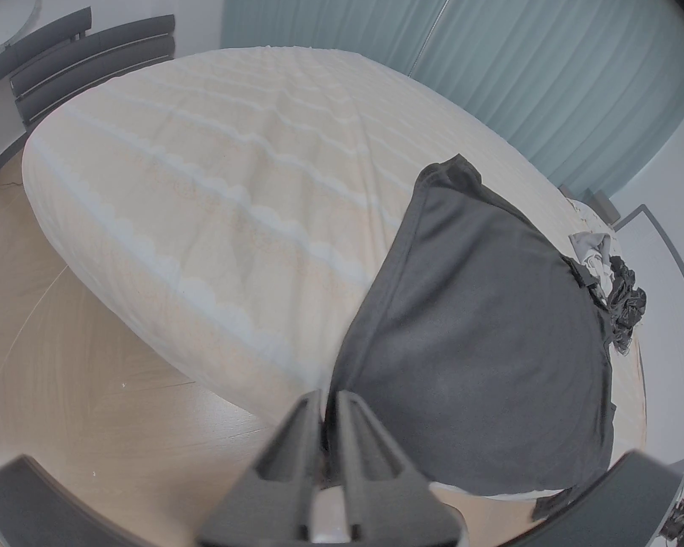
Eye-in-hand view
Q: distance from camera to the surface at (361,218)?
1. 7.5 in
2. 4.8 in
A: 1.
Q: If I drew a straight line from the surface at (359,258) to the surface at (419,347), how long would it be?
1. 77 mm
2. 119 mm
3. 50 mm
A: 1.
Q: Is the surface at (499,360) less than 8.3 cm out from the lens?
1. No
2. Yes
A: 1.
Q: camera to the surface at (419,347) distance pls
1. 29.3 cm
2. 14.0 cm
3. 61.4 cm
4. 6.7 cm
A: 2.
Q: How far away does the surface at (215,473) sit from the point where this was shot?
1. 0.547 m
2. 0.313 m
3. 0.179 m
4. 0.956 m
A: 2.
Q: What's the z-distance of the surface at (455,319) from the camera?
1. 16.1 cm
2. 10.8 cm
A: 1.
